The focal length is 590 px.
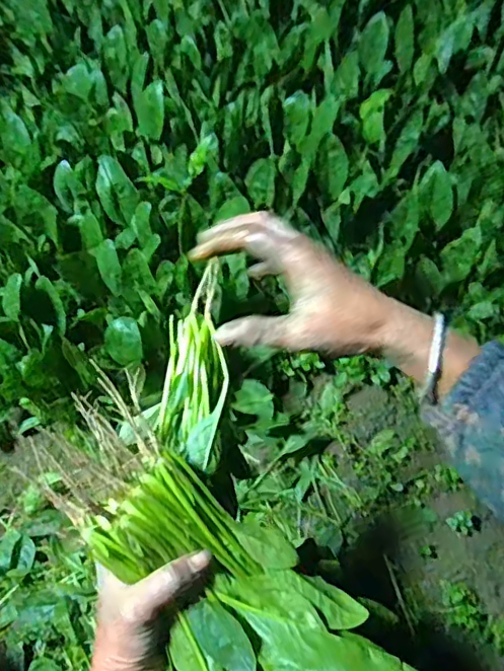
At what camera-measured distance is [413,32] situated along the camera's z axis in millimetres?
1050

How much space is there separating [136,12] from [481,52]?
606 mm

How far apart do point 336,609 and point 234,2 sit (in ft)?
3.444

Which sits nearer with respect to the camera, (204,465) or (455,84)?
(204,465)

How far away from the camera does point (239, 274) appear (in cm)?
46.9

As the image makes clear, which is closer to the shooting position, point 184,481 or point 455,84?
point 184,481

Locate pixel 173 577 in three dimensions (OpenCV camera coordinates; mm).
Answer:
(-50, 155, 360)

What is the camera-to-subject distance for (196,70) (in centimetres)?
102.9

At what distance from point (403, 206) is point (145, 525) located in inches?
23.87

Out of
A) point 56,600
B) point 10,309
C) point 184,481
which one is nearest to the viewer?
point 184,481

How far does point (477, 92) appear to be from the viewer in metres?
1.024

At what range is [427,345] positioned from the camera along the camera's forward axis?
39.3cm

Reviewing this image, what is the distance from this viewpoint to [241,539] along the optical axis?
0.396 metres

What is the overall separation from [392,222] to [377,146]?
0.639 ft

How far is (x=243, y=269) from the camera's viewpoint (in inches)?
18.45

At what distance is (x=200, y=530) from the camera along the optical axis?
380 millimetres

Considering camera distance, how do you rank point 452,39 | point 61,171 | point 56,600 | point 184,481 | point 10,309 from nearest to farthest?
point 184,481 → point 56,600 → point 10,309 → point 61,171 → point 452,39

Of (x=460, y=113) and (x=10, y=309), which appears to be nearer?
(x=10, y=309)

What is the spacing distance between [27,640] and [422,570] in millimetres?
514

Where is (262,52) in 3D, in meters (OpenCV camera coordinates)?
(0.013, -0.455, 1.013)

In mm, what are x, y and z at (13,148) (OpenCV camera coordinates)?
(-364, -282, 905)

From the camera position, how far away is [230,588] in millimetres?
386

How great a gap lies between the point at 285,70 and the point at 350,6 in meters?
0.210
